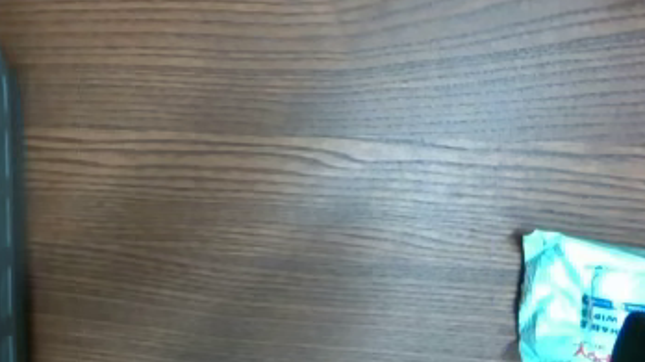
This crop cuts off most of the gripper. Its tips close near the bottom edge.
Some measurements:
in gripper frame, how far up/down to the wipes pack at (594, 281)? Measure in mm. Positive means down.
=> 134
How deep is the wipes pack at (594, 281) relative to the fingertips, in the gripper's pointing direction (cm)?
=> 17.9
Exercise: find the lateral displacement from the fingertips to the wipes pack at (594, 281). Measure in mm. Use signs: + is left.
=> -177
